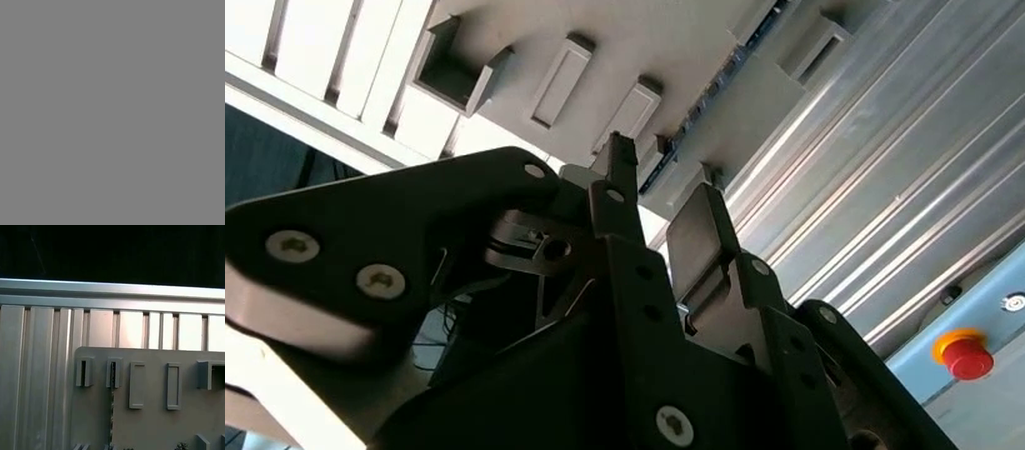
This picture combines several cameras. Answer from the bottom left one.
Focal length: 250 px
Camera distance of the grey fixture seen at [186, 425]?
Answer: 30.1 centimeters
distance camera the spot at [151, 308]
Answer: 33.0 centimeters
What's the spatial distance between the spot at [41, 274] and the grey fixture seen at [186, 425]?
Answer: 105.8 centimeters
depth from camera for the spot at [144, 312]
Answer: 33.2 centimeters
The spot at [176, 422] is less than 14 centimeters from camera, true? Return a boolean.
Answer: false
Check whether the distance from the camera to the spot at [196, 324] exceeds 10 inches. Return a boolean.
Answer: true
